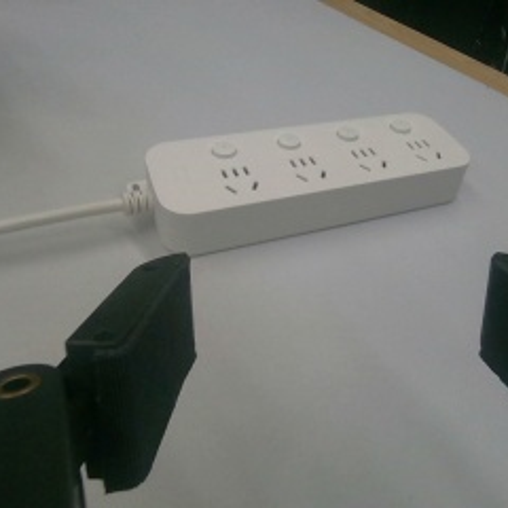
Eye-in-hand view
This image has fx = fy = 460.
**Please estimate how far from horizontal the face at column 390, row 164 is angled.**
1 deg.

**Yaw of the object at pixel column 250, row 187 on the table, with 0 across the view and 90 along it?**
20 deg.

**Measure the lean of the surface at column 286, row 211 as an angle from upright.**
2 deg.

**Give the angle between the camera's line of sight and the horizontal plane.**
46 deg.

